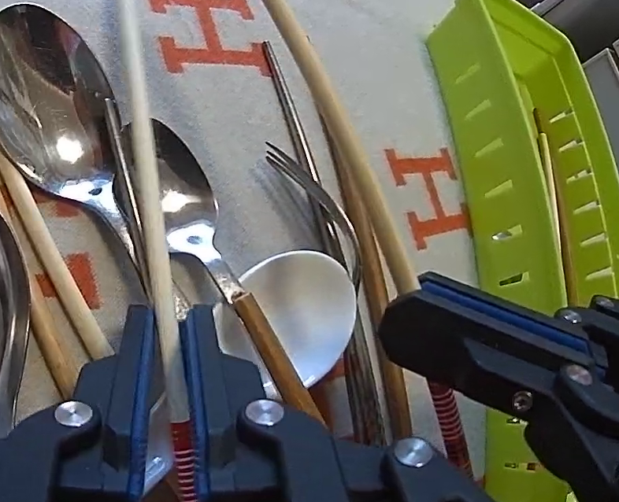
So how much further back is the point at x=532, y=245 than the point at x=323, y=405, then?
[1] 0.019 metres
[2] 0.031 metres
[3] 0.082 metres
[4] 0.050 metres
2
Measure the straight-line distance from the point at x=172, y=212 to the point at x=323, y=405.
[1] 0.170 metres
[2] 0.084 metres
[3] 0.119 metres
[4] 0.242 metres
2
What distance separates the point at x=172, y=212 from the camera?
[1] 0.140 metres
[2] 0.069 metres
1
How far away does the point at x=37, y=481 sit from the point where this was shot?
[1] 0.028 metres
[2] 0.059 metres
2
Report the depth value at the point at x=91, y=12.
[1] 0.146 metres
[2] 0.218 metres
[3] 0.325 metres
1
